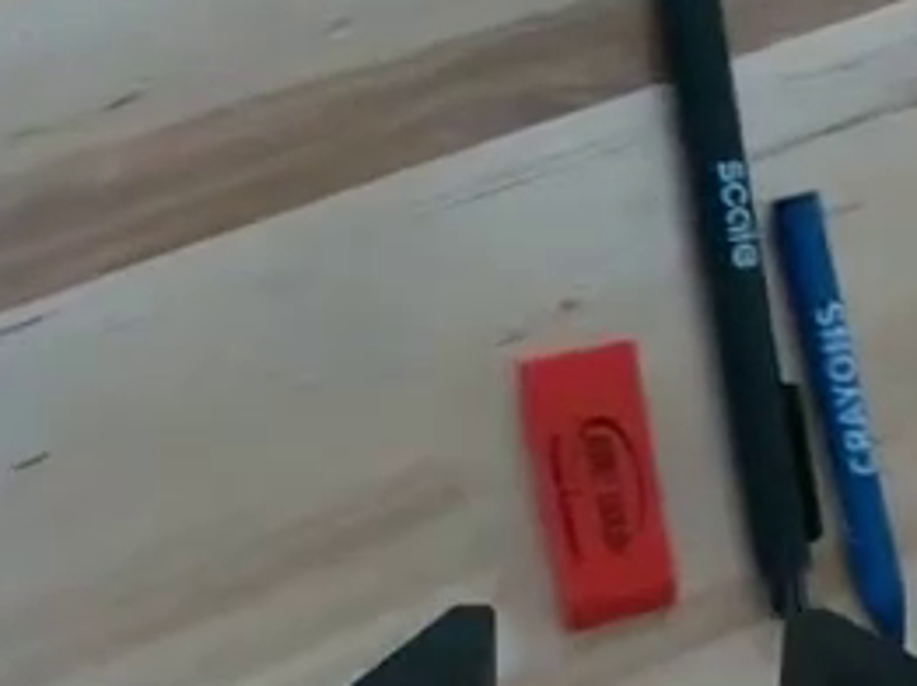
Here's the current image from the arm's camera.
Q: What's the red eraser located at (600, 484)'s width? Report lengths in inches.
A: 0.9 in or so.
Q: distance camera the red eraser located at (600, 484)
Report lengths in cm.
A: Approximately 19.7 cm.
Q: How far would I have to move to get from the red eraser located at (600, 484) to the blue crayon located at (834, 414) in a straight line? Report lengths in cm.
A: I'd say 4.4 cm.
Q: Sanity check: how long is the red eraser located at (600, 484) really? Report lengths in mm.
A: Probably 48 mm.
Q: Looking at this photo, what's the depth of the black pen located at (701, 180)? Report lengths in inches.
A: Looks like 7.6 in.
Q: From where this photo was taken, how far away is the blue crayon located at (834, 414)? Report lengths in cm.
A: 20.3 cm from the camera.
